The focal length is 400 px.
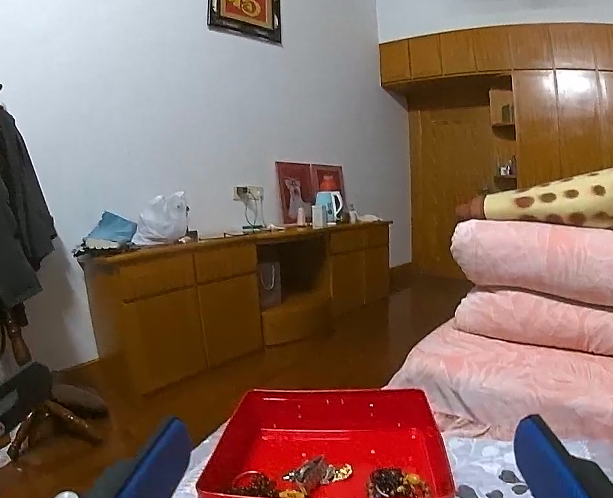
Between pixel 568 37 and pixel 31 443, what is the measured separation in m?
4.383

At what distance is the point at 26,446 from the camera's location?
117.5cm

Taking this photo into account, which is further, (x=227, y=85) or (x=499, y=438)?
(x=227, y=85)

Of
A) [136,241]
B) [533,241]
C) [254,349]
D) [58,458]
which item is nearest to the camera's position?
[533,241]

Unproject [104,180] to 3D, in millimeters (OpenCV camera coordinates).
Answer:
(-1029, -376, 1822)

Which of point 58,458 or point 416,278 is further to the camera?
point 416,278

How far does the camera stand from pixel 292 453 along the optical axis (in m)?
0.469

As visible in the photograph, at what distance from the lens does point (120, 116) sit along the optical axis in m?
1.852

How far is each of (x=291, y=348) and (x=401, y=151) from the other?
8.797 ft

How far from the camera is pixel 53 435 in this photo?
1298mm

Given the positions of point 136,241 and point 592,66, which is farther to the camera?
point 592,66

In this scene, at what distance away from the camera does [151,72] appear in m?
1.959

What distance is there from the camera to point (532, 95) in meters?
2.759

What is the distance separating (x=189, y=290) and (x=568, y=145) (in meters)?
2.948

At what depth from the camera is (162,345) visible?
1.616m

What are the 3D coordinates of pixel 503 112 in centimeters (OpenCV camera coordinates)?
(170.9, -129.3, 310.9)

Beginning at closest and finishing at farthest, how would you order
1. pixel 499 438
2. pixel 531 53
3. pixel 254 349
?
pixel 499 438 → pixel 254 349 → pixel 531 53

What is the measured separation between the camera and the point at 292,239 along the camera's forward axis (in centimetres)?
214.5

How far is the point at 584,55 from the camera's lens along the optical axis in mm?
2390

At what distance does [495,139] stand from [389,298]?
1.818 meters

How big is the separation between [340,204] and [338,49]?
61.06 inches

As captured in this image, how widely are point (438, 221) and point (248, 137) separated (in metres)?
2.282

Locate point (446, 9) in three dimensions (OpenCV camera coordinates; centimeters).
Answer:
(123.0, -236.0, 314.5)
